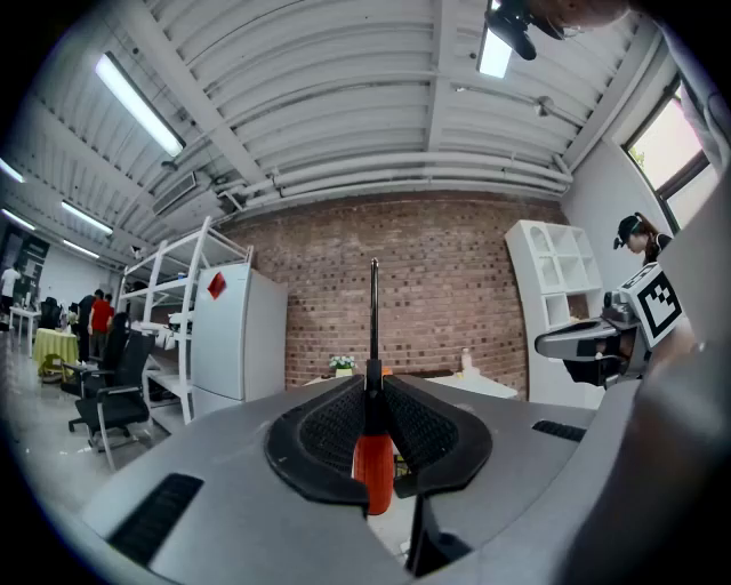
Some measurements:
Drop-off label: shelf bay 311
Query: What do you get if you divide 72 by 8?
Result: Dividing 72 by 8 gives 9.
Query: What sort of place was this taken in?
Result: An indoor workshop or office space
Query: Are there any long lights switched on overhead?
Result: Yes, several long lights are glowing on the ceiling.
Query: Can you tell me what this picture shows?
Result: A gripper holds a screwdriver-like tool with a red-orange handle and a thin metal shaft in a large room with a brick wall, a white fridge, shelves and a few people.
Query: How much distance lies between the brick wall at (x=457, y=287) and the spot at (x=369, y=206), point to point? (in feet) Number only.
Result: 3.8
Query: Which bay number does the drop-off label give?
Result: The label gives bay 311.
